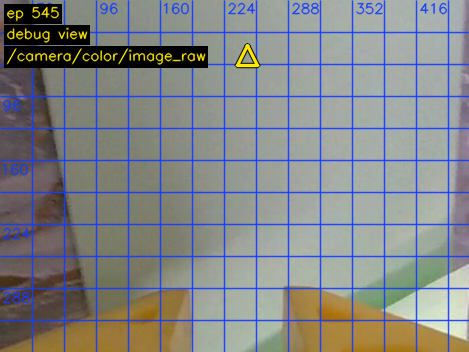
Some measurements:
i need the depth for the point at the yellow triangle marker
10.5 centimeters
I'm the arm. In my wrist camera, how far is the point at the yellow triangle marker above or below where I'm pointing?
up 3.6 centimeters
